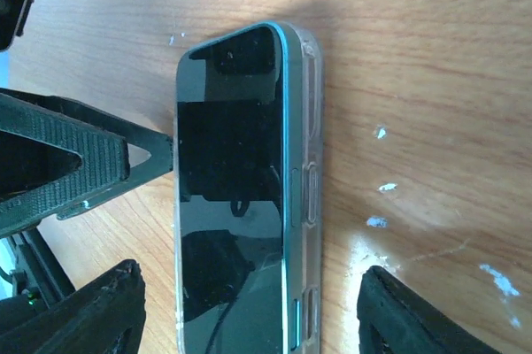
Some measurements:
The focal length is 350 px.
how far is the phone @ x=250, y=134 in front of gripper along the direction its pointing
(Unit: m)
Counting only the direction the gripper points, the phone @ x=250, y=134 is ahead of the jaw tips by 0.035 m.
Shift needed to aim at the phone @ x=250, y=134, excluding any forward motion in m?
To center the phone @ x=250, y=134 on the tool axis, the gripper moves 0.001 m to the left and 0.027 m up.
